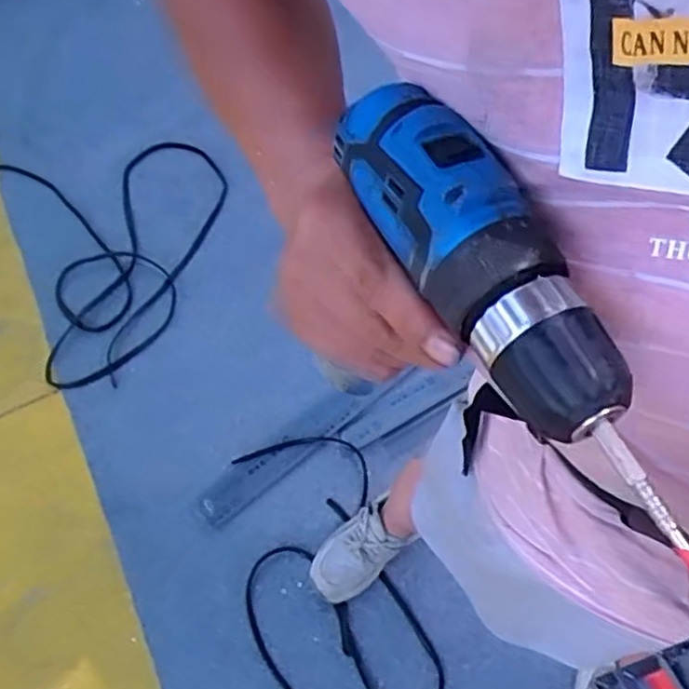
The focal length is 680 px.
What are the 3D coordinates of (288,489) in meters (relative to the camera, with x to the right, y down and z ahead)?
(-0.109, 0.280, 1.310)

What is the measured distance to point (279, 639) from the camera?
1.154 m

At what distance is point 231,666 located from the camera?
1.124 metres

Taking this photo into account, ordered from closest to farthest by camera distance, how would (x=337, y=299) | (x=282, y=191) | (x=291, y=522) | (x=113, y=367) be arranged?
(x=337, y=299) → (x=282, y=191) → (x=291, y=522) → (x=113, y=367)

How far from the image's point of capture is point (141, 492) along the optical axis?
131.2cm

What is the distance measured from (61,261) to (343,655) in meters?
1.112

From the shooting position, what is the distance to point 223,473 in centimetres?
131.2

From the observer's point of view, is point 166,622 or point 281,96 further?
point 166,622

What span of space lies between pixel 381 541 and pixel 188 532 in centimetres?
35.4

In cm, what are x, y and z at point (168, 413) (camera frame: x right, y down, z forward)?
(-35.9, 14.2, 138.8)

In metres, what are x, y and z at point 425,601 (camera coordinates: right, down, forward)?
(0.143, 0.451, 1.189)

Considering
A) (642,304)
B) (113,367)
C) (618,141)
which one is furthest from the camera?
(113,367)

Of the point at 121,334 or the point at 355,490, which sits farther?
the point at 121,334

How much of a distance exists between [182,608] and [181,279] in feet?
2.582

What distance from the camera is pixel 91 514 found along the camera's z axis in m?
1.425

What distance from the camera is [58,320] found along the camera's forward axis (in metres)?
1.517

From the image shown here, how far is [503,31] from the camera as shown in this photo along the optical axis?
0.220 meters

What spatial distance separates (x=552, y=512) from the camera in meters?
0.392

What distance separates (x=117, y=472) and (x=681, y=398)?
1.254 meters

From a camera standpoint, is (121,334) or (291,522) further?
(121,334)

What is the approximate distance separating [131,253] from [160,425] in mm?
514

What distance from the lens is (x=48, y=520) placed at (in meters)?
1.353

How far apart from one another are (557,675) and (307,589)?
1.435ft
